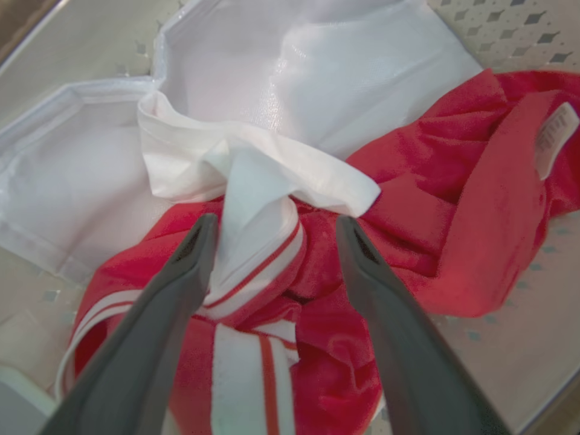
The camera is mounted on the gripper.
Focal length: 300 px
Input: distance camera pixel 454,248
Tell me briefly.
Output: Its depth is about 12.3 cm.
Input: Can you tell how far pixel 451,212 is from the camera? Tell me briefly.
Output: Its depth is about 13.5 cm.
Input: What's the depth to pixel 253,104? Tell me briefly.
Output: Close to 18.7 cm.
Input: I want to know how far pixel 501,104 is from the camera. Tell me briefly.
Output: It's 16.2 cm away.
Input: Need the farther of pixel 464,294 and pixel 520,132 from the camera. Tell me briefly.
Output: My answer is pixel 520,132.
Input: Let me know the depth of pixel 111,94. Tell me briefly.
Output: Close to 11.8 cm.
